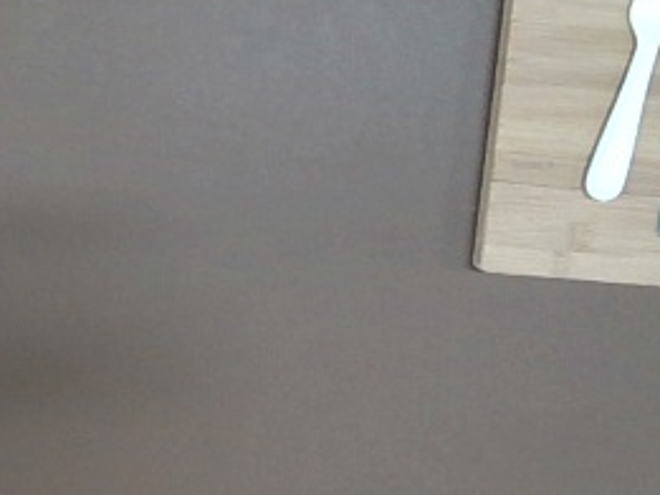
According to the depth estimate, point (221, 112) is 0.583 m from the camera.
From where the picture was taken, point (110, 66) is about 0.569 m away.
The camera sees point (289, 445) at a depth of 0.620 m.
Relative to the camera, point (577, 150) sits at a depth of 0.605 m.
